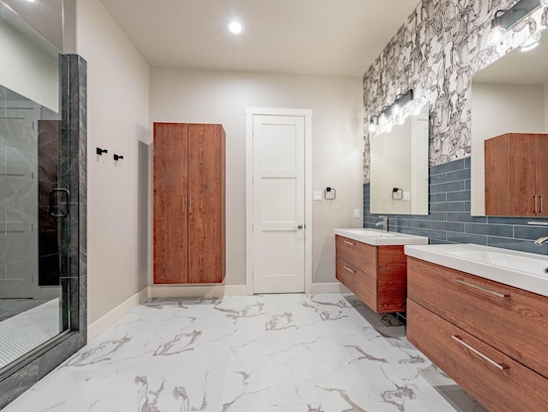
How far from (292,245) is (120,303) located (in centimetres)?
194

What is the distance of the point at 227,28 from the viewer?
266 centimetres

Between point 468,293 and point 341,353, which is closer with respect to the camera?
point 468,293

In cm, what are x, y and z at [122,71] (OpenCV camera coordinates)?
(-150, -133, 279)

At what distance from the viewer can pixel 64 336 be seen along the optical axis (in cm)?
200

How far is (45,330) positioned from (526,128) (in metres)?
3.26

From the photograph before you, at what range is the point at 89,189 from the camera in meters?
2.28

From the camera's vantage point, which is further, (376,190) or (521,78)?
(376,190)

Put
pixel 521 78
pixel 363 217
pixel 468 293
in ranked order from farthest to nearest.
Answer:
pixel 363 217, pixel 521 78, pixel 468 293

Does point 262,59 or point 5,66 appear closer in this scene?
point 5,66

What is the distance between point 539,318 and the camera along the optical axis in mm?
877

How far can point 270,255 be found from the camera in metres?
3.43

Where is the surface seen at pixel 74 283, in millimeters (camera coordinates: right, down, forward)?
(-1498, 584, 2116)

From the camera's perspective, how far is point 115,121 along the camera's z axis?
8.77 ft

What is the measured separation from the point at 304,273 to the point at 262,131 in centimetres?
186

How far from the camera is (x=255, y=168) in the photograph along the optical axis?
134 inches

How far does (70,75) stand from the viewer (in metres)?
2.14

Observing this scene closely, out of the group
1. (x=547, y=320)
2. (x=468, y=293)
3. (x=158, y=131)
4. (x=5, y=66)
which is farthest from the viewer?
(x=158, y=131)

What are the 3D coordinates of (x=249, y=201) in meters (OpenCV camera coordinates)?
(-0.30, -0.06, 3.40)

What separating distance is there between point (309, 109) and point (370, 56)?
0.88 meters

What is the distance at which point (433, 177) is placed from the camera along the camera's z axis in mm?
2144

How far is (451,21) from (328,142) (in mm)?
1754

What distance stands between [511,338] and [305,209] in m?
2.54
